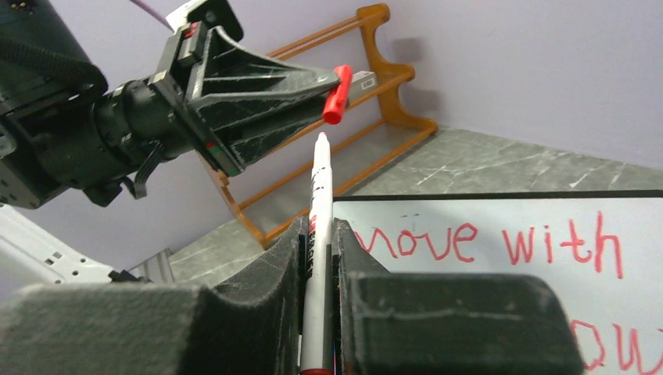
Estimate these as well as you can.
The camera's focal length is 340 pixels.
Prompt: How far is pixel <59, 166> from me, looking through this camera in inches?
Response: 9.0

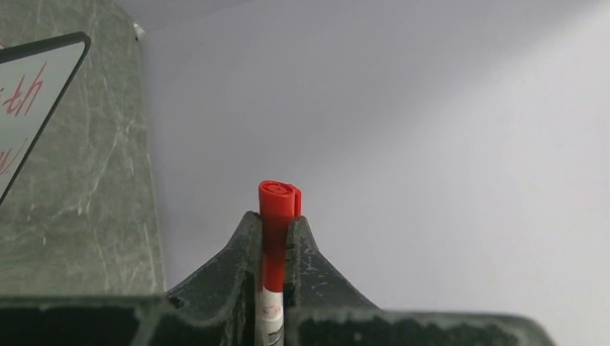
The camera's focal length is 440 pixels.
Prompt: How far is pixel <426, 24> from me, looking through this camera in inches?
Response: 30.4

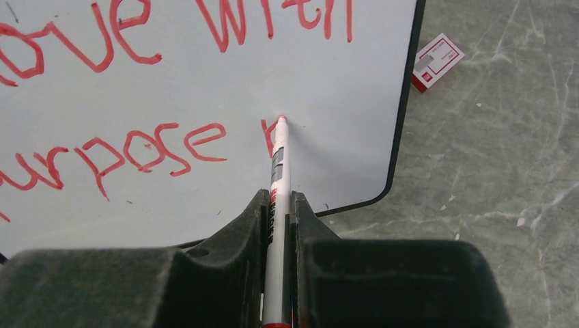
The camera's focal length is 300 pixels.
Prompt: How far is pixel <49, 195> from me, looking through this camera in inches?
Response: 7.4

